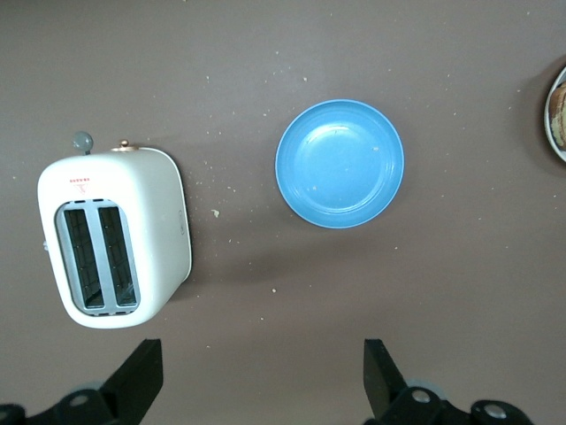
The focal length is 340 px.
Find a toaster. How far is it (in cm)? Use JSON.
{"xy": [112, 208], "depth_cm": 42.1}
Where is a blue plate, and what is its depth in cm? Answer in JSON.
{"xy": [339, 158], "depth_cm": 54.5}
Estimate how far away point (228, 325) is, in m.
0.615
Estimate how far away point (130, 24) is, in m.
0.505
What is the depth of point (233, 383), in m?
0.642
